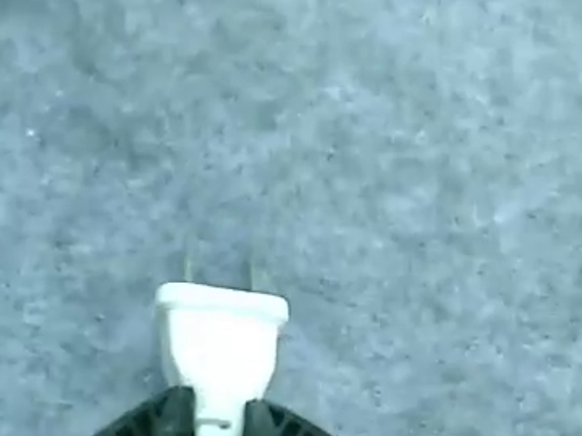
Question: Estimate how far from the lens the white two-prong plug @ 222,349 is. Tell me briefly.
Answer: Roughly 128 mm from the viewpoint.

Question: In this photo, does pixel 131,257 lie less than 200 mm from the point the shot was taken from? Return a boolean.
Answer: true

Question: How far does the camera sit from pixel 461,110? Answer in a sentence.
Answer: The camera is 154 mm from pixel 461,110.

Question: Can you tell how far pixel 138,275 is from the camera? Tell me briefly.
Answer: Close to 142 mm.

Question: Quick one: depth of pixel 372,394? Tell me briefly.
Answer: Looks like 148 mm.

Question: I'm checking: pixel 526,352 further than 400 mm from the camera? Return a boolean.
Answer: false

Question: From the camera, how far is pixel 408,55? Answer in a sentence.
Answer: I'd say 153 mm.

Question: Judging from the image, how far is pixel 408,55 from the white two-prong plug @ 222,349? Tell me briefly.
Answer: Looks like 71 mm.

